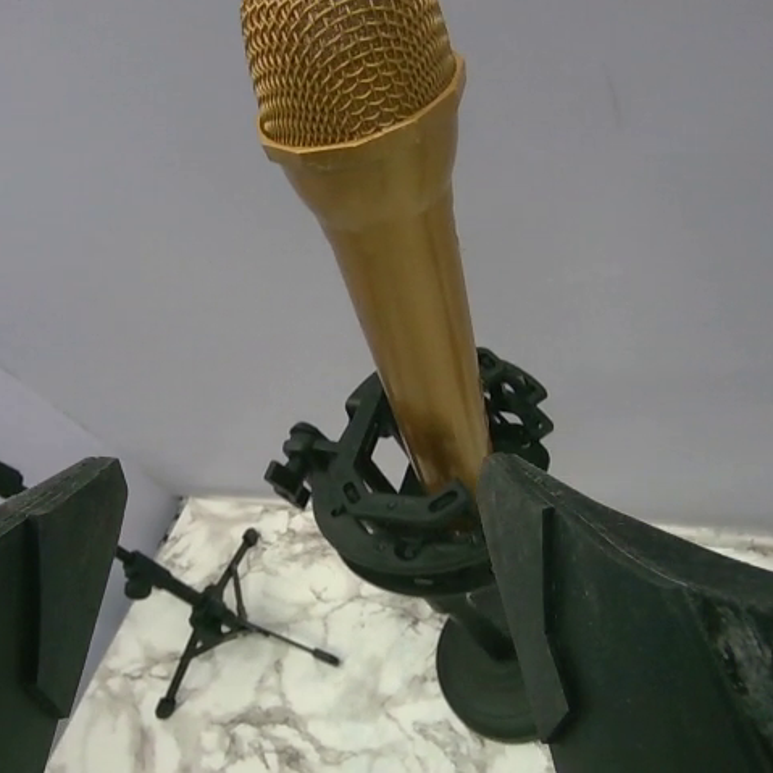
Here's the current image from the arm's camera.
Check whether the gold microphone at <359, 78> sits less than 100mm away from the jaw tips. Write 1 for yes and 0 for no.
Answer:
1
